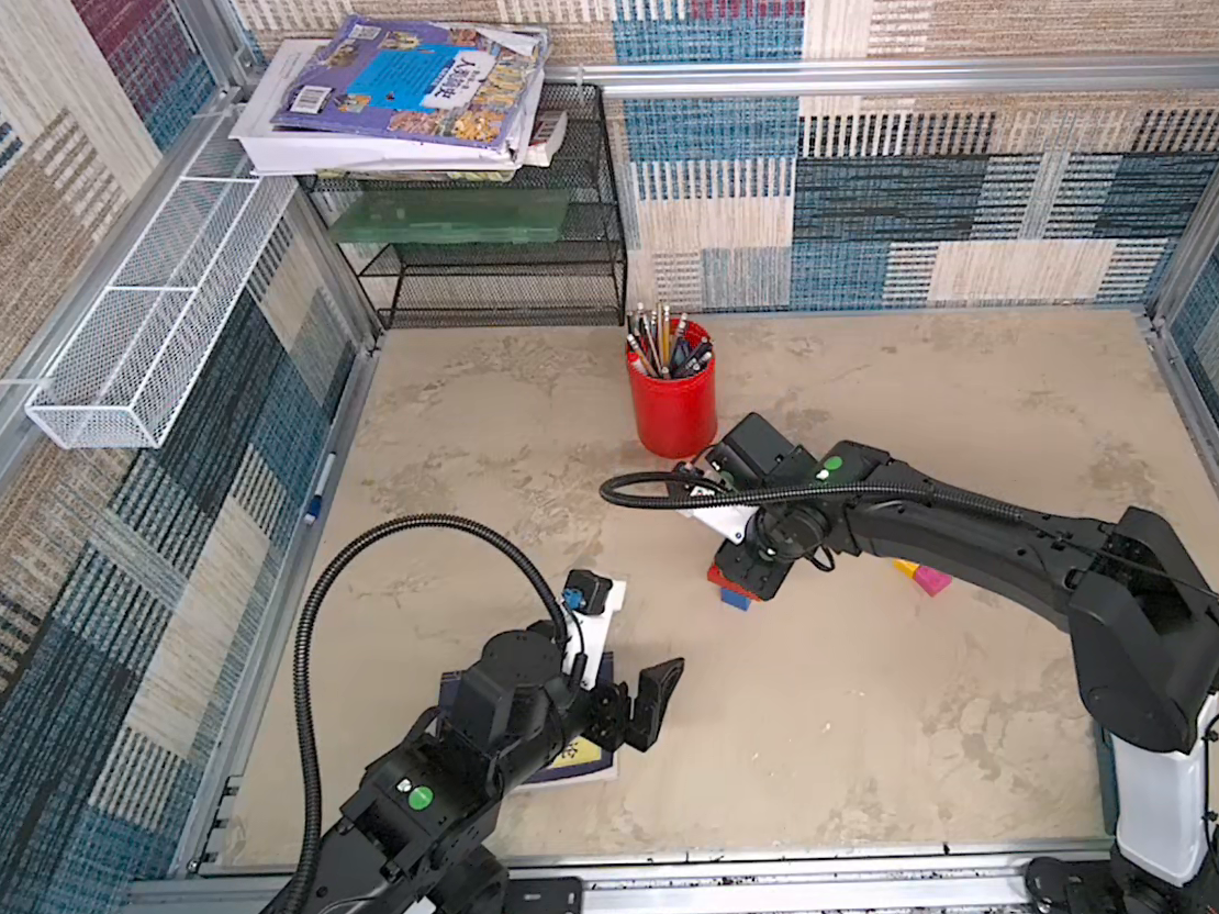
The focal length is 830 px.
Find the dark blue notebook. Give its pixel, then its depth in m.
(583, 755), 0.829 m
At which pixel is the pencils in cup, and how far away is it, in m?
(661, 344), 1.025 m
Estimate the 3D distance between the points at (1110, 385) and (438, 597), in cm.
91.9
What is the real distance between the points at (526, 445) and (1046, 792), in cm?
71.9
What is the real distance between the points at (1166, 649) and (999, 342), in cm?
73.3
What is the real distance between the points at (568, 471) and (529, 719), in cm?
49.0
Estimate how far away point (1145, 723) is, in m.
0.509
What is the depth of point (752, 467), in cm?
71.0
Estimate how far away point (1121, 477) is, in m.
1.057
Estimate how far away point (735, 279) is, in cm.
122.3
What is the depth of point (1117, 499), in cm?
103.3
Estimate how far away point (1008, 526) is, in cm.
55.8
